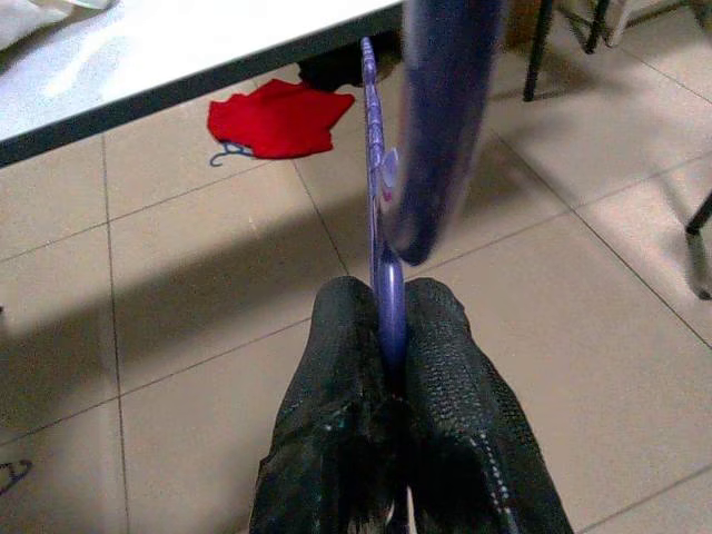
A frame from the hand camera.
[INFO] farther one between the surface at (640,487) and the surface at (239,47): surface at (640,487)
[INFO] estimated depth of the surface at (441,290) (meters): 0.08
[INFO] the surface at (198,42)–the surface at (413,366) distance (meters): 0.30
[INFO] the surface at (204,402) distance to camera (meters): 0.86
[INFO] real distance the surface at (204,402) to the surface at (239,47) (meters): 0.74
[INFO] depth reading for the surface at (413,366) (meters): 0.07
